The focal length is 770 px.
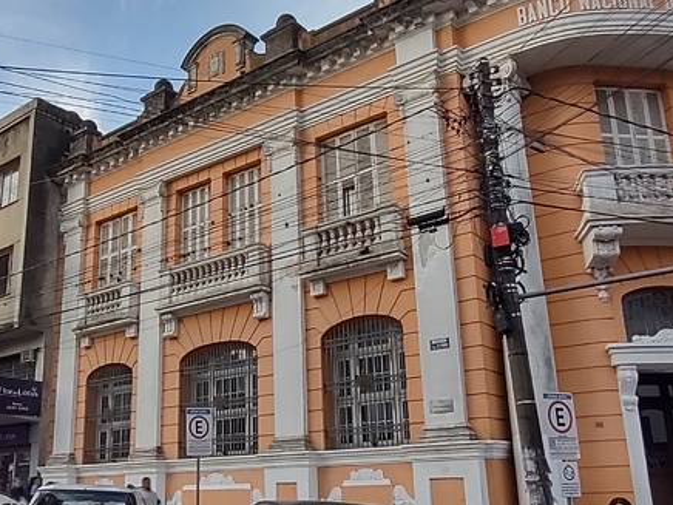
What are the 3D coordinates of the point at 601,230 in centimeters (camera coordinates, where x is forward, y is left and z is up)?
(1345, -447, 34)

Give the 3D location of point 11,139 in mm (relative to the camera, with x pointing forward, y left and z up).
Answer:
(23974, 10213, 3501)

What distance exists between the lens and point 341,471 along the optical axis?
575 inches

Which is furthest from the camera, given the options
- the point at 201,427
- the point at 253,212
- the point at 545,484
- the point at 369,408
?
the point at 253,212

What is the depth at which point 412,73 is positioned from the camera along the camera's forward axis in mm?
15836

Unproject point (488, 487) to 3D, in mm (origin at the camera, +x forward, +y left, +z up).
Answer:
(12866, -2517, -3933)

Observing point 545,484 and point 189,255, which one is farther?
point 189,255

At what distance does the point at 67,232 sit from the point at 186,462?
8.32 meters

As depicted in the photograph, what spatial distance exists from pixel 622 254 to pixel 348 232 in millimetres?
5181

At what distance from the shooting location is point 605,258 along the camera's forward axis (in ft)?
44.5

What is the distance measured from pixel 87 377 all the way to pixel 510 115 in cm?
1219

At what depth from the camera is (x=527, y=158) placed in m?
14.9

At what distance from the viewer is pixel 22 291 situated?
21.0 metres

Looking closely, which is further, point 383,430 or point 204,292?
point 204,292

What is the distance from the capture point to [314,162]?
55.5 ft

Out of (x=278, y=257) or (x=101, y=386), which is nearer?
(x=278, y=257)

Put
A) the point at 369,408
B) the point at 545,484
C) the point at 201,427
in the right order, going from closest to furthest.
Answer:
the point at 545,484
the point at 201,427
the point at 369,408

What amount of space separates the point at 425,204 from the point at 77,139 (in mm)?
12094

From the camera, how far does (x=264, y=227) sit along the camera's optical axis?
17.1 metres

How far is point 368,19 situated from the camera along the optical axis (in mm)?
16384

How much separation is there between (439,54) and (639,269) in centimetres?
558

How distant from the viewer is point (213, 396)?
17.2 meters

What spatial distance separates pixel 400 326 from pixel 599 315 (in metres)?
3.58
